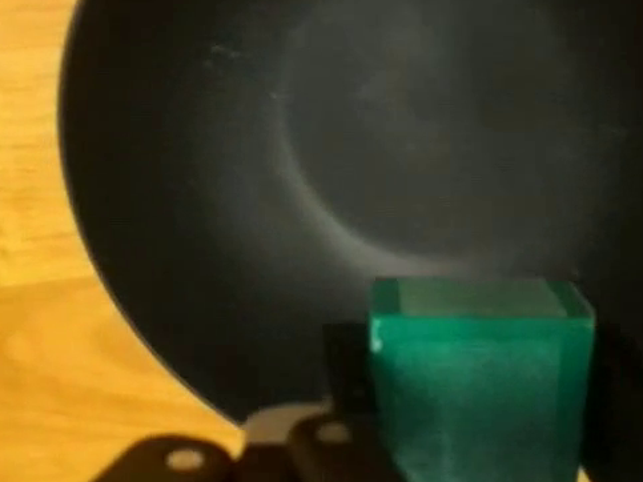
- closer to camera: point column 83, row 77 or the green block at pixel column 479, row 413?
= green block at pixel column 479, row 413
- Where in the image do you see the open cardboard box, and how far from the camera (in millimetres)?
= Not in frame.
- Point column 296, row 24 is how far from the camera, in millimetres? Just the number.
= 285
